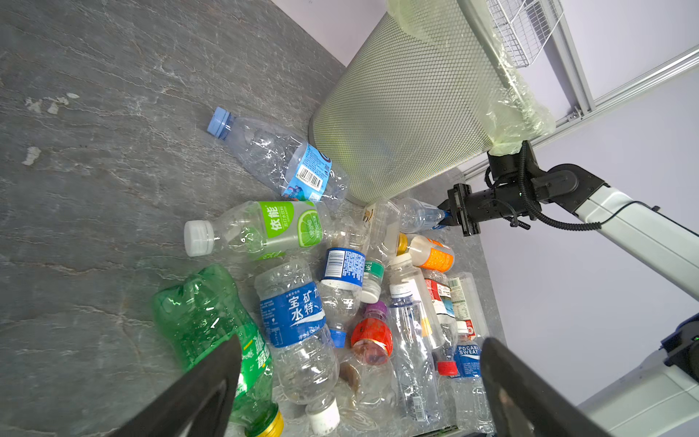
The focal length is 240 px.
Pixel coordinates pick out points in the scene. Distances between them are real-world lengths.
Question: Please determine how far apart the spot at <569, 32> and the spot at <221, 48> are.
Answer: 75.6 centimeters.

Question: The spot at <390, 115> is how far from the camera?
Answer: 32.7 centimeters.

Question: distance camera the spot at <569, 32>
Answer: 57.6 centimeters.

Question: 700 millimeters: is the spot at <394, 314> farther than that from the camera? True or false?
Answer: False.

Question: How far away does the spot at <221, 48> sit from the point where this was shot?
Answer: 38.0 centimeters.

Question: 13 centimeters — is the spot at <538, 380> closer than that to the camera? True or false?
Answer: True.

